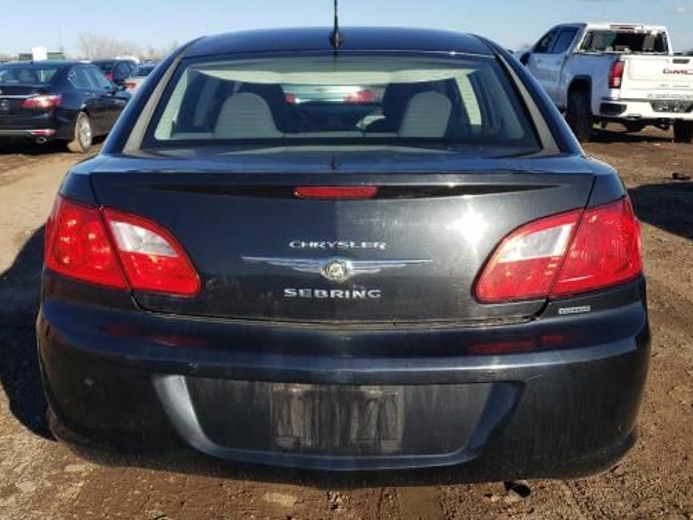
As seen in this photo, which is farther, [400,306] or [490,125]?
[490,125]

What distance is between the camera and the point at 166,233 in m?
1.86

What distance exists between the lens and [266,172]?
6.10 feet

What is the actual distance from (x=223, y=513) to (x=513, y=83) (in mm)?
1887

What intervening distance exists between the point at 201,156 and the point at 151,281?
1.42 ft

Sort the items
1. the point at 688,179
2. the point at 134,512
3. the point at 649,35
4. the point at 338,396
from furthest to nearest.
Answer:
the point at 649,35 → the point at 688,179 → the point at 134,512 → the point at 338,396

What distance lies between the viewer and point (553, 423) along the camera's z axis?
6.14ft

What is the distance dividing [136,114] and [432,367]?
1427 millimetres

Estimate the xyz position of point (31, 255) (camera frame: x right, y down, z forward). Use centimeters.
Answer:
(-248, -4, 532)

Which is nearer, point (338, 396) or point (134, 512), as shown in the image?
point (338, 396)

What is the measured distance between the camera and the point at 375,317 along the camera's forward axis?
6.05 ft

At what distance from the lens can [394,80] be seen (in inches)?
110

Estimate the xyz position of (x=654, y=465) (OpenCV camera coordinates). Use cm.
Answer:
(118, 78, 270)

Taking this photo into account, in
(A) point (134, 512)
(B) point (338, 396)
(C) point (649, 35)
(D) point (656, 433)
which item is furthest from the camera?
(C) point (649, 35)

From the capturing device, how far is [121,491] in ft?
8.12

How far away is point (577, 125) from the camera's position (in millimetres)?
12672

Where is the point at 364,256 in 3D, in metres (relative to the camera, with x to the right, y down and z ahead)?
(0.05, -0.01, 1.81)

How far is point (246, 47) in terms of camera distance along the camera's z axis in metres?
2.86

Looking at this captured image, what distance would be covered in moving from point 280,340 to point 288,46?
4.97 feet

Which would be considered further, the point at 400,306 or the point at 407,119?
the point at 407,119

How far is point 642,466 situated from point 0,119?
10.3 meters

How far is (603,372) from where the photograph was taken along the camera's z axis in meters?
1.88

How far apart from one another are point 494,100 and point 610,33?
41.9 feet
